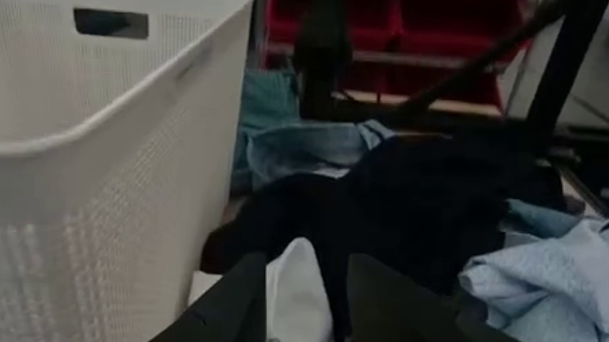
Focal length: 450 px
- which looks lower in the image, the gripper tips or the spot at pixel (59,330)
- In the image, the spot at pixel (59,330) appears lower than the gripper tips.
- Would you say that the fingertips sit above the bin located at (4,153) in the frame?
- No.
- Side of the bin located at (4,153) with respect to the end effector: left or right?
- From what I can see, left.
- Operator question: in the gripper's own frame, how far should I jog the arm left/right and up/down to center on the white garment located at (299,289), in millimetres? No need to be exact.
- To center the white garment located at (299,289) on the tool axis, the gripper moves 9 millimeters right and 97 millimeters down.
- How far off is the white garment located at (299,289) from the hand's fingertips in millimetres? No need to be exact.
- The fingertips are 181 millimeters from the white garment located at (299,289).
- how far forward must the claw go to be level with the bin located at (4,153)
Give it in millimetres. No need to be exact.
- Looks like 24 millimeters.
